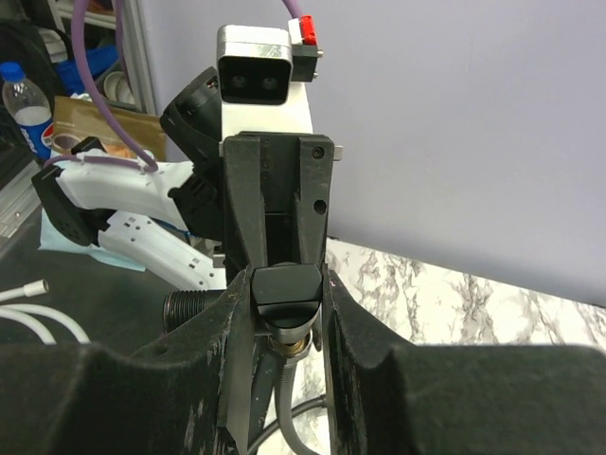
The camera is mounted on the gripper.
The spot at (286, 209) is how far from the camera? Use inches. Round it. 10 inches
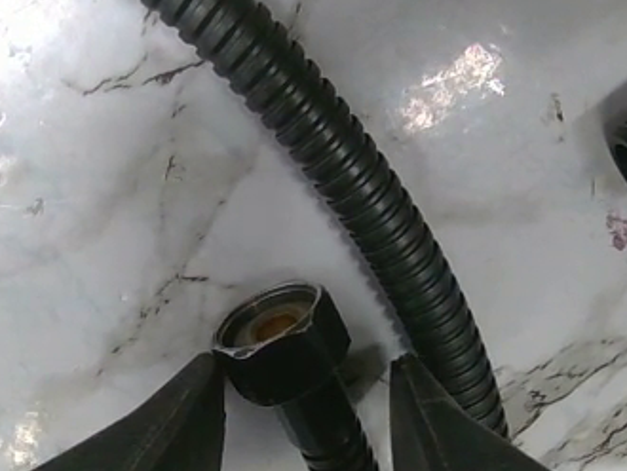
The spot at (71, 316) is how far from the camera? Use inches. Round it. 6 inches
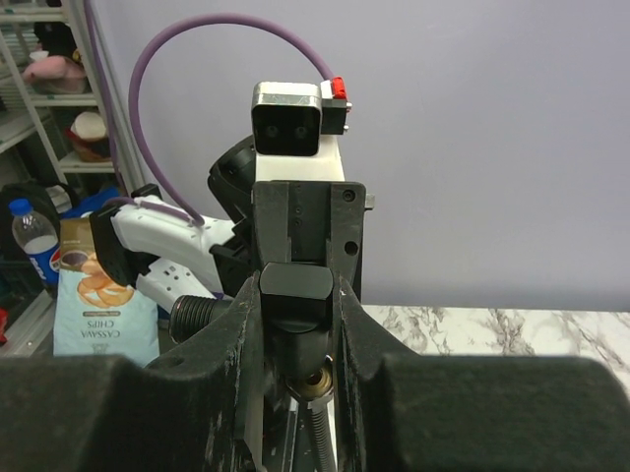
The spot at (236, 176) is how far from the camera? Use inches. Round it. 12 inches
